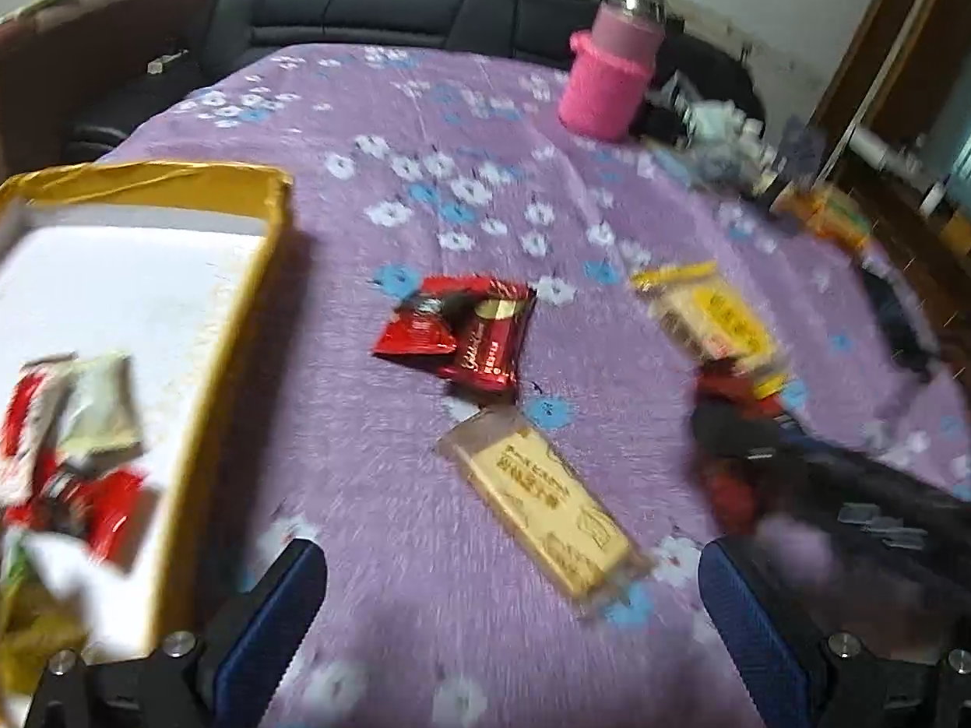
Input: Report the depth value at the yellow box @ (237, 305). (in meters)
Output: 0.147m
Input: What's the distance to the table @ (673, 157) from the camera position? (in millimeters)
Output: 441mm
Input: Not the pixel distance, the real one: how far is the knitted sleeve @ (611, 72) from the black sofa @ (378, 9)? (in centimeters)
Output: 107.4cm
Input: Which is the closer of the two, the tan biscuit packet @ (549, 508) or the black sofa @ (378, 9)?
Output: the tan biscuit packet
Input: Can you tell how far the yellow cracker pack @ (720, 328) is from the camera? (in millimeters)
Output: 253mm
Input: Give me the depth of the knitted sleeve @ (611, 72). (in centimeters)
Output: 36.4cm
